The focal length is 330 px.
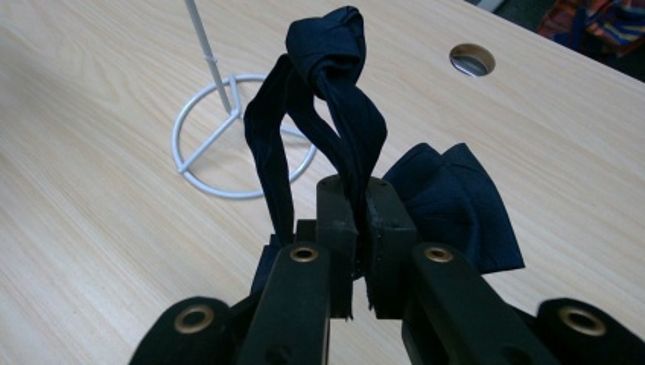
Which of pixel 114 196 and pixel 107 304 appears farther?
pixel 114 196

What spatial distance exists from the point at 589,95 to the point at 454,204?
0.342 metres

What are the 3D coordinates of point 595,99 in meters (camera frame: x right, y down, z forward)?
(0.280, -0.085, 0.334)

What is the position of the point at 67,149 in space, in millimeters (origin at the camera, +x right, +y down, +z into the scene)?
(-234, -31, 302)

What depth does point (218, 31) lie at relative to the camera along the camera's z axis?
37.0 cm

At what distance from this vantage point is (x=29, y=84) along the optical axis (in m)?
0.335

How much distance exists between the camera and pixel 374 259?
79 mm

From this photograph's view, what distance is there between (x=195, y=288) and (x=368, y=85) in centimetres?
24.7

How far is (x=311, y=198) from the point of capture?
11.17 inches

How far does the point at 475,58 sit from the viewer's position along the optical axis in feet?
1.209

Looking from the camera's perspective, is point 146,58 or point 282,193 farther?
point 146,58

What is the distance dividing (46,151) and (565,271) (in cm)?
45.9

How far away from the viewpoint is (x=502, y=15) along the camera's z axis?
1.316 m

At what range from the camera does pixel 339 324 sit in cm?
24.0

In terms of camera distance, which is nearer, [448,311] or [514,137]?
[448,311]

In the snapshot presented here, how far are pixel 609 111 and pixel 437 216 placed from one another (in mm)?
343

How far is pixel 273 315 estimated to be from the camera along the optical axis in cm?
5.6

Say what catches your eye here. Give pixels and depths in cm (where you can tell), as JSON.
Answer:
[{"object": "dark bow tie", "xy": [448, 203]}, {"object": "post", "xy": [206, 46], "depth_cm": 22.8}]
